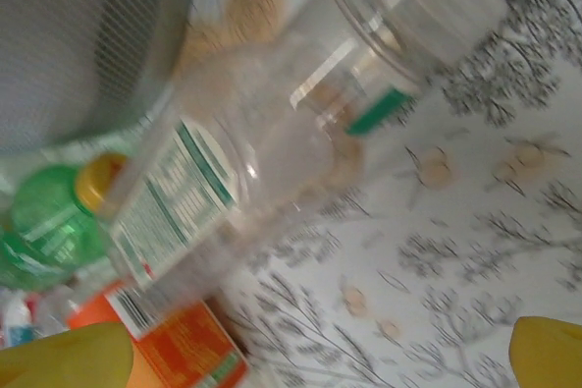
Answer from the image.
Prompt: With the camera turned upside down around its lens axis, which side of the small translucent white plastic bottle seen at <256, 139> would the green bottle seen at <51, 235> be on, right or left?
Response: Right.

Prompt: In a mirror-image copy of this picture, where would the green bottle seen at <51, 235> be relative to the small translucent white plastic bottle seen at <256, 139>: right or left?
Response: Right.

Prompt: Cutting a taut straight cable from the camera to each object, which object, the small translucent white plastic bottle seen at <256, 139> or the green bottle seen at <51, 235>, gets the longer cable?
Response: The green bottle.

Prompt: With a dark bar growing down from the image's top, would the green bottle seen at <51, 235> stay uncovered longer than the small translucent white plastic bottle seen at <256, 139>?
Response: Yes.

